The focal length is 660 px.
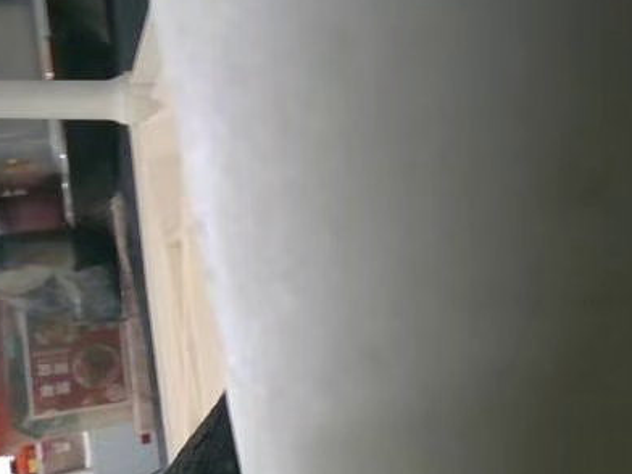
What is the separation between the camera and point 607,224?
0.149ft

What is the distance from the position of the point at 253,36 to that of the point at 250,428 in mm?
34

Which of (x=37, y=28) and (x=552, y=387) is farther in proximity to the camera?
(x=37, y=28)

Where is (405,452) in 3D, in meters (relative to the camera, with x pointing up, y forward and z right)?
(-0.018, 0.053, 0.007)

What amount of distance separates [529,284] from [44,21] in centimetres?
83.2

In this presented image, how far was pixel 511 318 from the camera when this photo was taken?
1.89 inches

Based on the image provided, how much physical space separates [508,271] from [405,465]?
0.019 m

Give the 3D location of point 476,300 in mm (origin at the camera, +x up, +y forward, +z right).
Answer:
(-5, 48, 12)

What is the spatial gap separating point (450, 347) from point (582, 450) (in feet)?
0.049

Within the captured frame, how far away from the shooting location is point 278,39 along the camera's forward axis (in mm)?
46

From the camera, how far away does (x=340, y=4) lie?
0.044m

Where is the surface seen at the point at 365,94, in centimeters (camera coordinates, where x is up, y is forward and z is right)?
(1.0, 4.5, 0.3)

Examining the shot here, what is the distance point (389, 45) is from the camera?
0.143 ft

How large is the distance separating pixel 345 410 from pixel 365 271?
0.49 inches

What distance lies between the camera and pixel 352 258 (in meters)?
0.049

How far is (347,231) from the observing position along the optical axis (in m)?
0.049

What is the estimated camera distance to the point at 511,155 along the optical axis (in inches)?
1.75

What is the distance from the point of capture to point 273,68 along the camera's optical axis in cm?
4.7

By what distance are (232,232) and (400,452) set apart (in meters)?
0.023

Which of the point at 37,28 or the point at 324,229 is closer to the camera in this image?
the point at 324,229

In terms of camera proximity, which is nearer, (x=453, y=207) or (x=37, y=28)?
(x=453, y=207)
